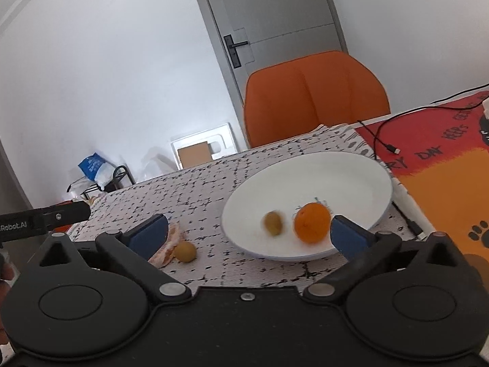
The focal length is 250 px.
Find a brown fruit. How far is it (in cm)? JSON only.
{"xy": [186, 252], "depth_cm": 29.2}
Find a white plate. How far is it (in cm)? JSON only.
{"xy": [352, 185], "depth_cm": 31.3}
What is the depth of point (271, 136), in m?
0.76
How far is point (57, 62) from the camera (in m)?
1.62
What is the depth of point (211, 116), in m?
1.81
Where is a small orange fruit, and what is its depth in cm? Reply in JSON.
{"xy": [312, 220], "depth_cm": 25.3}
